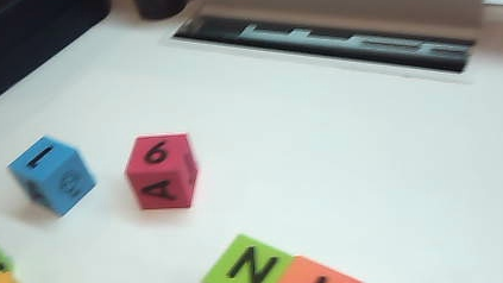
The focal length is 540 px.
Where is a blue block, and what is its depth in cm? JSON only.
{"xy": [52, 174], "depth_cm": 51.4}
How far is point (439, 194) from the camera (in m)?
0.47
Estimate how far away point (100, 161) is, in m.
0.59
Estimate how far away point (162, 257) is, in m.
0.48
